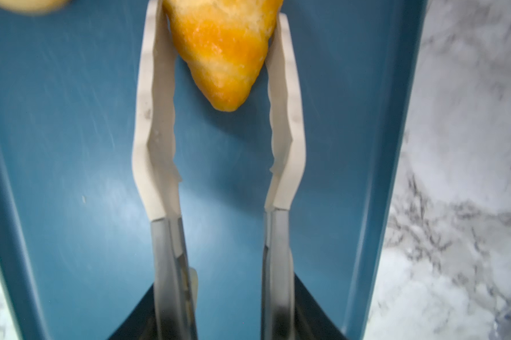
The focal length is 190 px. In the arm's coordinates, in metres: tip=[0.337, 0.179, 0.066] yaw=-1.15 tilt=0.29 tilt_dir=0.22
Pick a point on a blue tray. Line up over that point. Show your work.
Blue tray: pixel (50, 69)
Going straight down, the gripper lands at: (223, 223)
Error right in the picture ≈ -0.101 m
Error up in the picture ≈ 0.095 m
Picture right, in the arm's axes = (cos(yaw), sin(yaw)) = (cos(-1.15), sin(-1.15)) = (0.408, -0.913)
Picture up, in the arm's axes = (-sin(yaw), cos(yaw)) = (0.913, 0.408)
Move = error right × picture right + error up × picture up = -0.101 × (0.408, -0.913) + 0.095 × (0.913, 0.408) = (0.046, 0.131) m
Target = tip + move = (0.337, 0.179) + (0.046, 0.131) = (0.383, 0.310) m
Length of the move = √(0.046² + 0.131²) = 0.139 m
Lined up to begin with (within 0.02 m)? 0.139 ≥ 0.02, so no
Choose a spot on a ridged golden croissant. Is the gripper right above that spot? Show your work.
Ridged golden croissant: pixel (221, 27)
Going straight down, the gripper lands at: (223, 223)
Error right in the picture ≈ -0.002 m
Error up in the picture ≈ 0.102 m
Picture right, in the arm's axes = (cos(yaw), sin(yaw)) = (cos(-1.15), sin(-1.15)) = (0.408, -0.913)
Picture up, in the arm's axes = (-sin(yaw), cos(yaw)) = (0.913, 0.408)
Move = error right × picture right + error up × picture up = -0.002 × (0.408, -0.913) + 0.102 × (0.913, 0.408) = (0.092, 0.043) m
Target = tip + move = (0.337, 0.179) + (0.092, 0.043) = (0.429, 0.222) m
Length of the move = √(0.092² + 0.043²) = 0.102 m
Lined up (within 0.02 m)? 0.102 ≥ 0.02, so no
